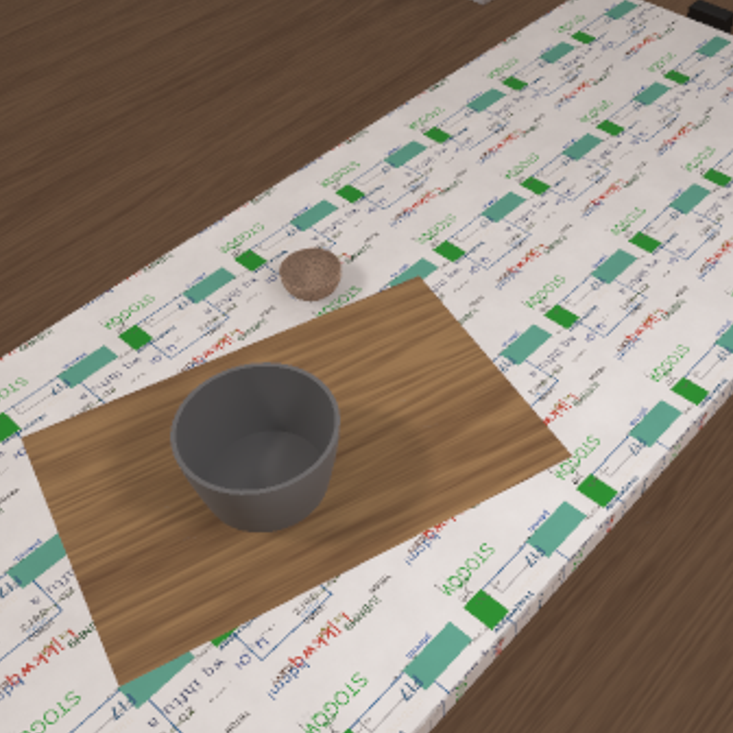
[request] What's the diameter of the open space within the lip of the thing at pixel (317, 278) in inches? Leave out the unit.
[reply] 2.5
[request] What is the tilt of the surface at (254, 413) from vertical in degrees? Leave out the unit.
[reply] 13
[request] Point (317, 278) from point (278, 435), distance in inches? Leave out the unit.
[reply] 8.8
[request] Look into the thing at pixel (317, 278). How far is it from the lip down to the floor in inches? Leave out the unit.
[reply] 1.0
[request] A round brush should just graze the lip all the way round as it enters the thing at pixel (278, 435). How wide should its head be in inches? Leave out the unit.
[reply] 5.4
